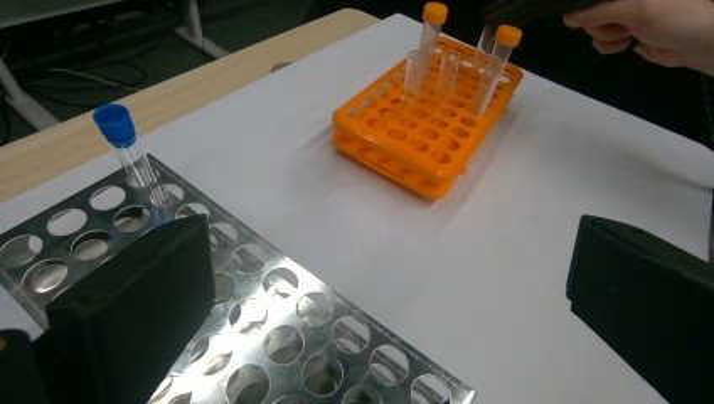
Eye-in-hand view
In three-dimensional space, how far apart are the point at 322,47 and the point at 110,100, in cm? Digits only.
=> 124.3
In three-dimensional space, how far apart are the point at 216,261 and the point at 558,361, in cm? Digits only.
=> 24.8
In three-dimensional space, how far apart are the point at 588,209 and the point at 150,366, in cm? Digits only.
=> 41.1
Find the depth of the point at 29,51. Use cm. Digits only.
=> 150.6
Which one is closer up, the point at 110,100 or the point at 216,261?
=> point at 216,261
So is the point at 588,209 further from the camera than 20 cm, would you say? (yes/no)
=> yes
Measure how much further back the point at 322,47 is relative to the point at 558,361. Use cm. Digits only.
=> 29.0
